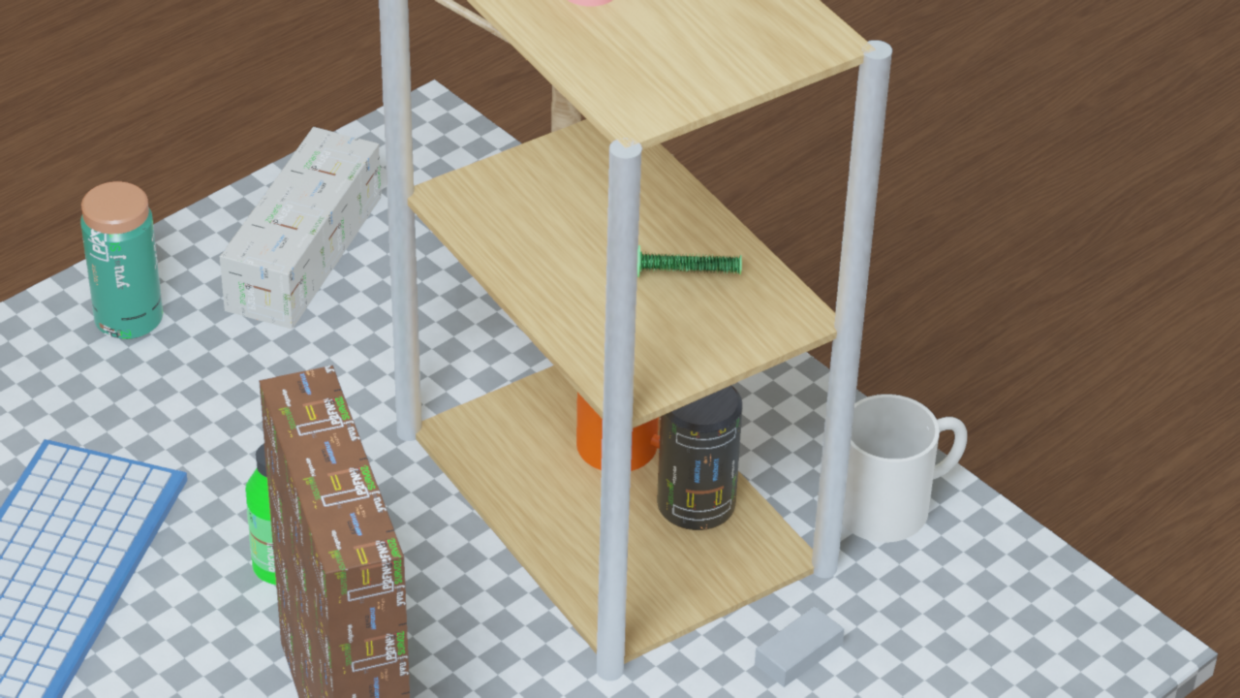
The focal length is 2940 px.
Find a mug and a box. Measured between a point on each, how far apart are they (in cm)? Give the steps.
Mug: pixel (894, 466), depth: about 238.4 cm
Box: pixel (300, 228), depth: about 262.0 cm
Difference across the image: about 54.6 cm
Depth difference = 262.0 - 238.4 = 23.6 cm
Straight-line distance = sqrt(difference across the image^2 + depth difference^2) = sqrt(54.6^2 + 23.6^2) = 59.5 cm
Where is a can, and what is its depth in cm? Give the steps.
Pixel: (700, 460)
Edges: (659, 453), (738, 459)
Span in the image = sqrt((738 - 659)^2 + (459 - 453)^2) = 79 px
Physical span: about 6.5 cm
Depth = focal length * physical span / span in the image = 2940 * 6.5 / 79 = 241.9 cm
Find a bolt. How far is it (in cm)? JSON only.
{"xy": [689, 263], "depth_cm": 226.4}
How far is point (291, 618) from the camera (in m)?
2.250
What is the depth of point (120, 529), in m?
2.412
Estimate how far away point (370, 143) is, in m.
2.710
